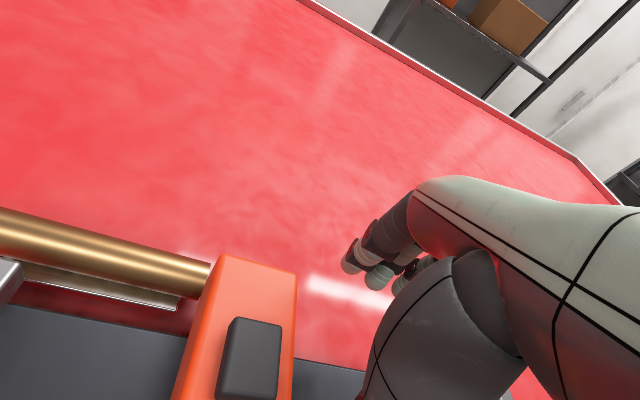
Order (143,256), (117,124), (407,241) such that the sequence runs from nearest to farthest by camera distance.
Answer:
1. (407,241)
2. (143,256)
3. (117,124)

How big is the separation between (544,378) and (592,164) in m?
4.187

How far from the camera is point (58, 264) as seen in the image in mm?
212

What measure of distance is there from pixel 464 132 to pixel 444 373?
39.23 inches

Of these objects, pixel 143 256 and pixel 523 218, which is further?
pixel 143 256

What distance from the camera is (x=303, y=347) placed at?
28.3 cm

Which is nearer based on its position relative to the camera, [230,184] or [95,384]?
[95,384]

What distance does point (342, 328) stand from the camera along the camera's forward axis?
0.315 meters

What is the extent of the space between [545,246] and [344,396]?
22.9 cm

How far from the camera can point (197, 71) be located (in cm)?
49.0

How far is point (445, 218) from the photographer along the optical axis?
4.34 inches

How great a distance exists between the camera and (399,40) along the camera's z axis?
7.578 feet

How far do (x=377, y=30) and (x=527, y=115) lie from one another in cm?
179.4

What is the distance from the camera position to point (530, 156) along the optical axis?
1162mm

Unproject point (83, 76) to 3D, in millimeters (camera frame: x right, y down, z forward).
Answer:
(-272, -142, 371)

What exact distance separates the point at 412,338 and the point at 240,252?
0.826 ft

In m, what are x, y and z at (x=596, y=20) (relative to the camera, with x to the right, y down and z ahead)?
(2.128, -1.382, 2.477)

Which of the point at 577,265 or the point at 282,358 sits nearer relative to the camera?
the point at 577,265

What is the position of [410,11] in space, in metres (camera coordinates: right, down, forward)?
(0.505, -1.052, 1.796)

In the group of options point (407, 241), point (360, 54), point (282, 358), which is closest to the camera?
point (407, 241)

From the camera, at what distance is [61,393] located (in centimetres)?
17.6

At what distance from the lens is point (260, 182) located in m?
0.396

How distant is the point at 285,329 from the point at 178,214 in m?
0.171
